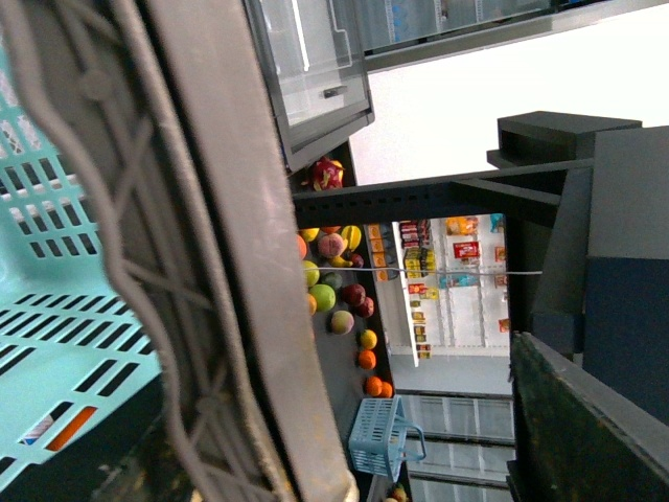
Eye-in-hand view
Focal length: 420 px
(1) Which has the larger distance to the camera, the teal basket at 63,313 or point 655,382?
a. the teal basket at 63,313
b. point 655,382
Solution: a
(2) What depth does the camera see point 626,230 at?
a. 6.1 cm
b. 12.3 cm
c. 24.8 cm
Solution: c
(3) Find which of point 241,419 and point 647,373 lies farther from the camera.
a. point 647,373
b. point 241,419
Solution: a
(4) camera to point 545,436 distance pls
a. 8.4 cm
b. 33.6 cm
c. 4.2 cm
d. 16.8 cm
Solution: a
